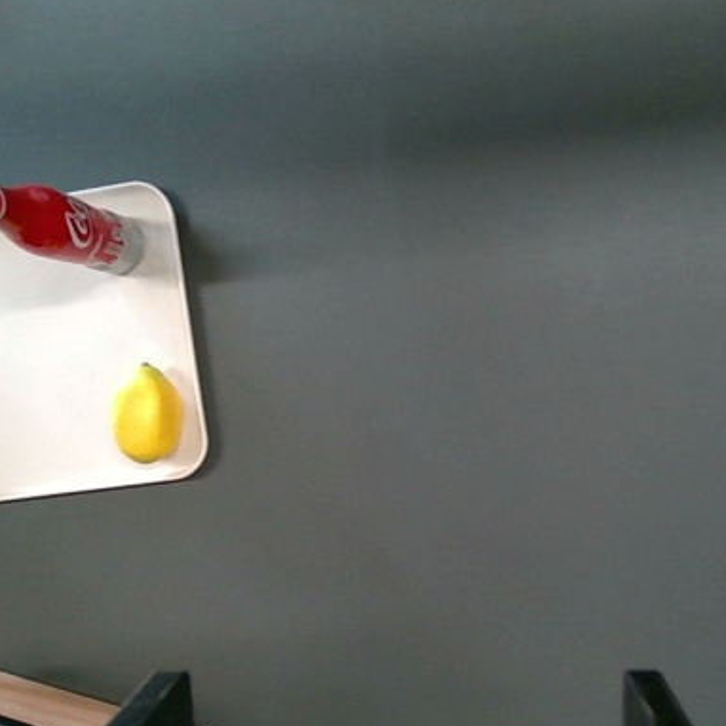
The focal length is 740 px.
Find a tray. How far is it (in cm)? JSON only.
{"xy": [8, 350], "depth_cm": 67.1}
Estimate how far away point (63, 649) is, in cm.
68.6
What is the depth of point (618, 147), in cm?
61.3
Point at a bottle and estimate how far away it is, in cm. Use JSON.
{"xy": [50, 223], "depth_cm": 53.1}
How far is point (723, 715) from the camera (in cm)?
63.6
